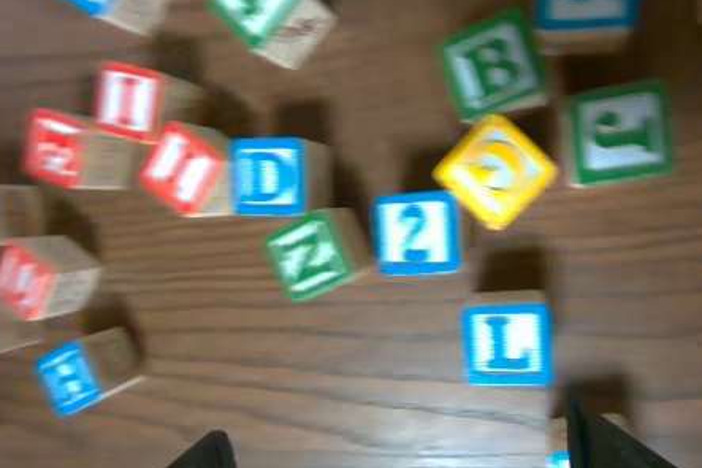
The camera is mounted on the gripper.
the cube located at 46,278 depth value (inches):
9.5
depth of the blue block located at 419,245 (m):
0.190
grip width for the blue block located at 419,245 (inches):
1.3
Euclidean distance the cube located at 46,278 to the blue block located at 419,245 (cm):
18.0
